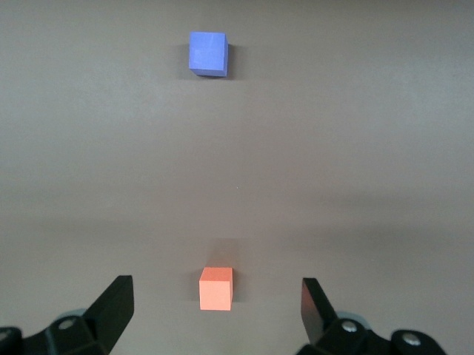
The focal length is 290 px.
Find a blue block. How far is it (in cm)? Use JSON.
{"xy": [208, 46], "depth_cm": 47.9}
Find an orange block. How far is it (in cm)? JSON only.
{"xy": [216, 279], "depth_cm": 56.9}
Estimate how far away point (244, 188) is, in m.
0.581
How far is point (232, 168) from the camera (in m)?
0.575
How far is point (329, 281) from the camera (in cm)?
60.7
